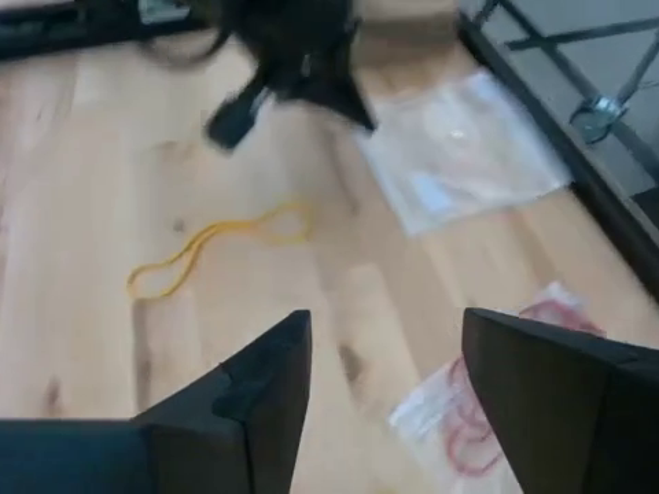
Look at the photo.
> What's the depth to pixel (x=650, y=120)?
1435 mm
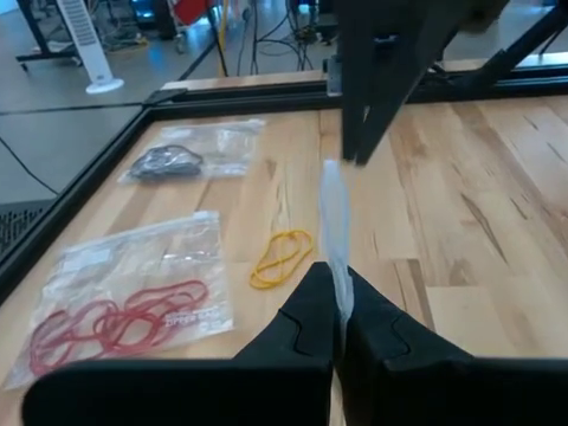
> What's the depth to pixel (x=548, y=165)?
407 mm
